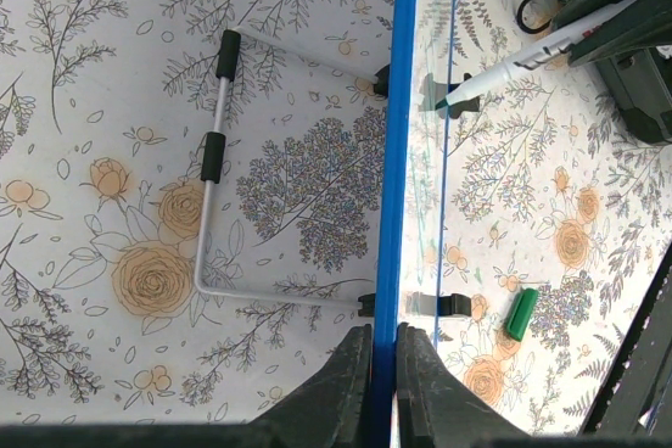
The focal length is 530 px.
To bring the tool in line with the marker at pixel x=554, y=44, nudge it right.
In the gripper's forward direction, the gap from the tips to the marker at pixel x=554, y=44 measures five inches.
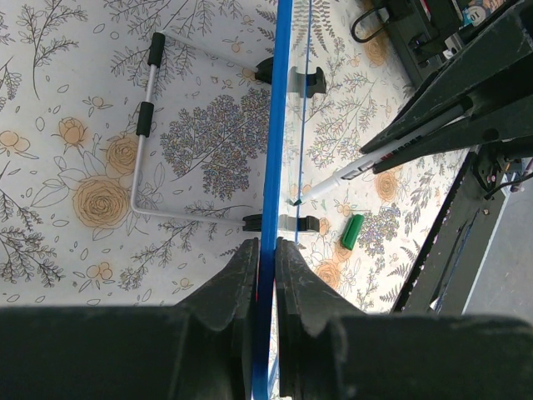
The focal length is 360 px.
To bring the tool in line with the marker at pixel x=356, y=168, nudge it right.
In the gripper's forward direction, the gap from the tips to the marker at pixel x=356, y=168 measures four inches.
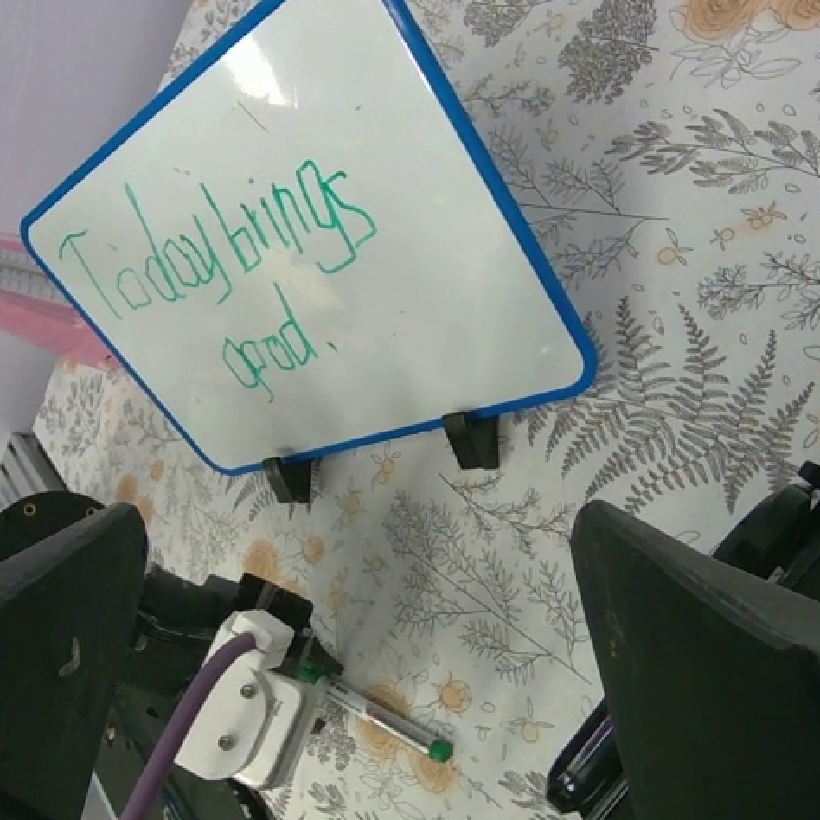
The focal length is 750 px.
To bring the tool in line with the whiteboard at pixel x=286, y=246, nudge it left.
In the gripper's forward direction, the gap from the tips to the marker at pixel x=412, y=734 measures two inches.
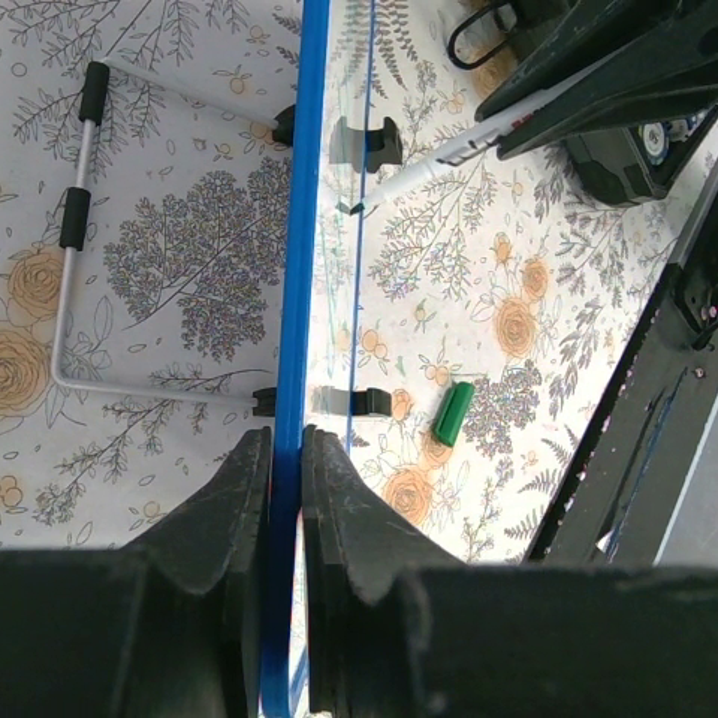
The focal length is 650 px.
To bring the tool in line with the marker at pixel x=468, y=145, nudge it right.
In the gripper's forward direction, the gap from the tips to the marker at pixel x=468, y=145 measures five inches.
